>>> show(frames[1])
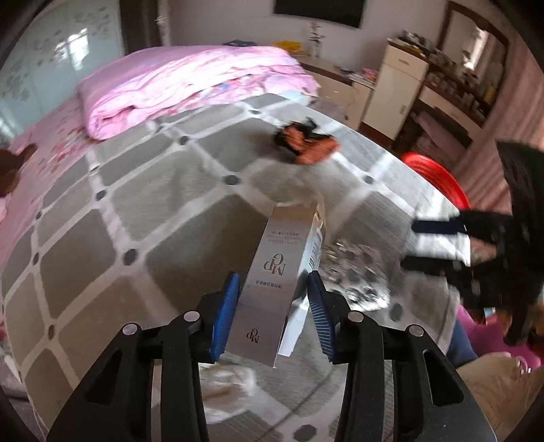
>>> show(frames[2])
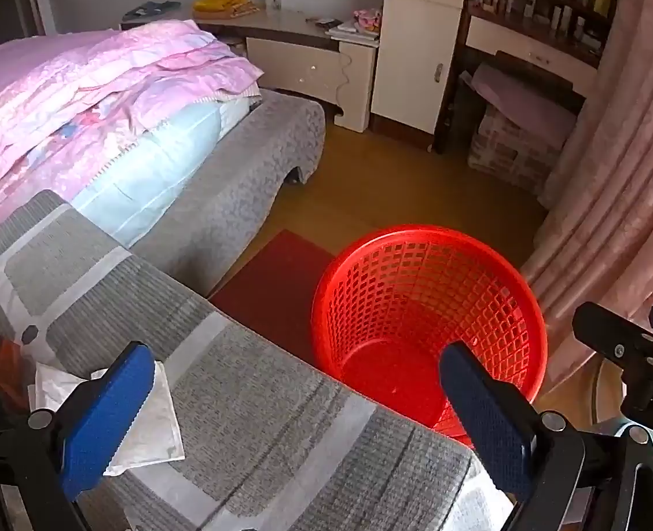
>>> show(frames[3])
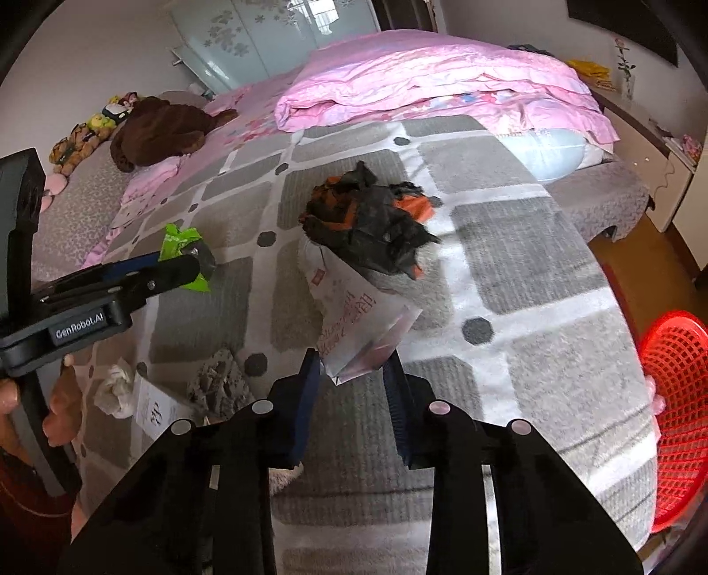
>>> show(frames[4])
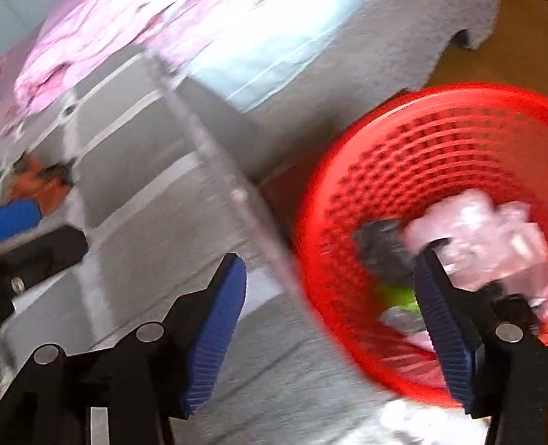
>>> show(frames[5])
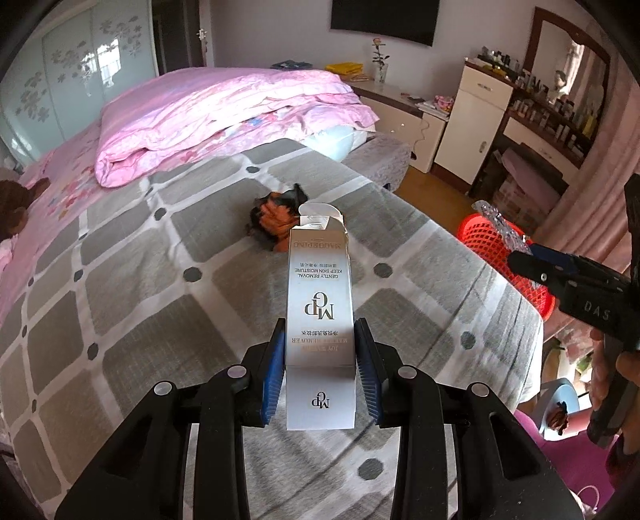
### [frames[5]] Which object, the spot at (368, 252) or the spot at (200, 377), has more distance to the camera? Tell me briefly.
The spot at (368, 252) is further.

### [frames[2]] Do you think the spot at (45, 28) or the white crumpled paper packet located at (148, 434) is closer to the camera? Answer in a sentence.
The closer one is the white crumpled paper packet located at (148, 434).

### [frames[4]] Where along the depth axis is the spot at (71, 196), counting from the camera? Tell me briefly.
Close to 270 mm.

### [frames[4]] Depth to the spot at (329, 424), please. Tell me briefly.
Close to 130 mm.

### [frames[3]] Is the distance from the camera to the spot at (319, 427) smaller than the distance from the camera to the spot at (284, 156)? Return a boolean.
True

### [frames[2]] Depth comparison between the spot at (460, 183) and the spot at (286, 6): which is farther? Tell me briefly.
The spot at (286, 6), by depth.

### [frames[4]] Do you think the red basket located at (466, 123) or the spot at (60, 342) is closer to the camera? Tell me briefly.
The spot at (60, 342), by the look of it.

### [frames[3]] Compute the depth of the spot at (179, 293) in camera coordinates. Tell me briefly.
206 mm from the camera.

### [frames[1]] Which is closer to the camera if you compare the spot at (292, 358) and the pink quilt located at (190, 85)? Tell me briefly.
The nearer one is the spot at (292, 358).

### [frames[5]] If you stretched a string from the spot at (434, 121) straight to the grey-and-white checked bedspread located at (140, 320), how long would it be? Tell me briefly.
Around 1540 mm, point to point.

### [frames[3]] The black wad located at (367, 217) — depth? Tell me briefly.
Depth: 122 mm.

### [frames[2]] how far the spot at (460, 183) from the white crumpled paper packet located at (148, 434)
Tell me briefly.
Around 1331 mm, point to point.

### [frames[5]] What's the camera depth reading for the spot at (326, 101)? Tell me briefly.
Maybe 813 mm.

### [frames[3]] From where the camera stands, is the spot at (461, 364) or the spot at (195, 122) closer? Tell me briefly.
Should be the spot at (461, 364).

